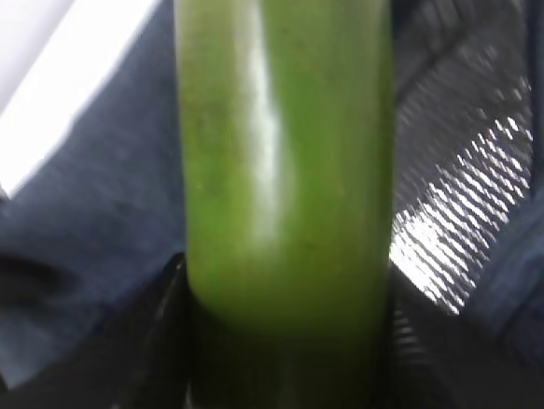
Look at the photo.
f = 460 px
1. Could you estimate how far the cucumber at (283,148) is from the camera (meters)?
0.076m
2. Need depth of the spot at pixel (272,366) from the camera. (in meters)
0.086m
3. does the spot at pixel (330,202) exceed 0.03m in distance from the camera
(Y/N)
Y
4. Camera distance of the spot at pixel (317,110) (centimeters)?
7.5cm
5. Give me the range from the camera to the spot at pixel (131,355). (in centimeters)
7.4cm
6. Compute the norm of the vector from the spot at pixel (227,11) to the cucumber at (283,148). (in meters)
0.024m
